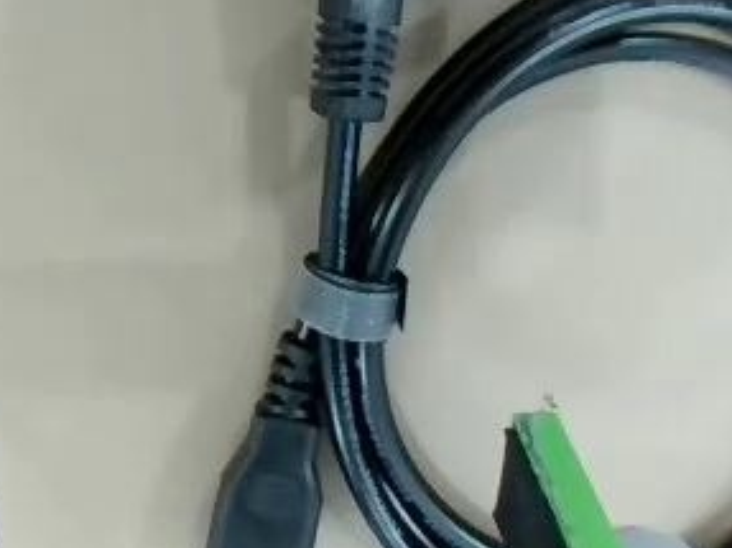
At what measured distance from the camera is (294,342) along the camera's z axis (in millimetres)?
187

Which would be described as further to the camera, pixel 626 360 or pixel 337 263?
pixel 626 360

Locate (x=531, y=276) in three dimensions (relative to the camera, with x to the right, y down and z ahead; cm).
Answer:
(3.6, 0.1, 19.9)

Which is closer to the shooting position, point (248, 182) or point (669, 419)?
point (248, 182)

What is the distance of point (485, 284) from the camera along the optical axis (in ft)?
0.651

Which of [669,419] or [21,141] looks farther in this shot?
[669,419]

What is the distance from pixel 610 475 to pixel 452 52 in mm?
104

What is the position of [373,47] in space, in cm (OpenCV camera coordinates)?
(0.2, -4.1, 16.3)

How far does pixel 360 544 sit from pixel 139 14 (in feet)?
0.417

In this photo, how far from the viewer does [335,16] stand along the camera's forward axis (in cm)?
16.2

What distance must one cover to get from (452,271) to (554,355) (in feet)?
0.101

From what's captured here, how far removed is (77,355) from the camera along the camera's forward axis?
19.1 centimetres

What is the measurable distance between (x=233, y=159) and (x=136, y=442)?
66mm

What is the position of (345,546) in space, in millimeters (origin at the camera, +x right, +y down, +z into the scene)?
(-4, 63, 207)

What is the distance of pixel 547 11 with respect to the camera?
0.585 feet

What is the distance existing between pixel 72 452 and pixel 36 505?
0.017 m

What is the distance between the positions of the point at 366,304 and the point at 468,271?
3.2 centimetres

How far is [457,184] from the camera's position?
0.635 feet

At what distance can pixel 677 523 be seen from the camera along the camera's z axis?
0.709ft

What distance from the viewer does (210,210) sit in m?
0.189

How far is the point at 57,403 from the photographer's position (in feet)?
0.632
